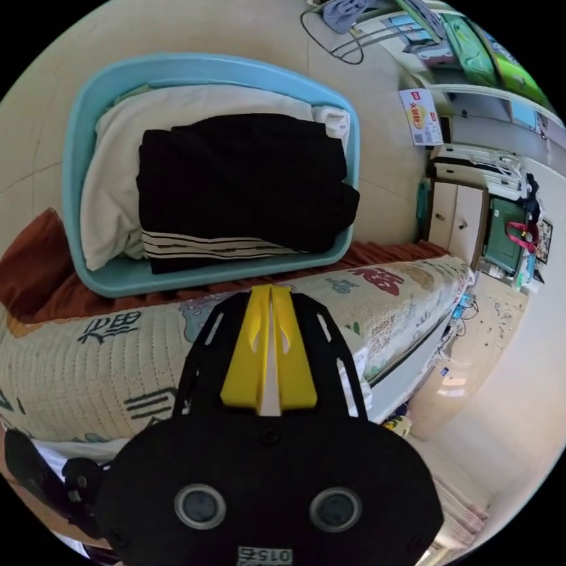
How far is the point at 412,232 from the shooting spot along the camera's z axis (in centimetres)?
182.3

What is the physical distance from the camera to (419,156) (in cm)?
144.5

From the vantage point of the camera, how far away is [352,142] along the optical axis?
52.6 cm

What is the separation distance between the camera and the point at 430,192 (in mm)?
1565
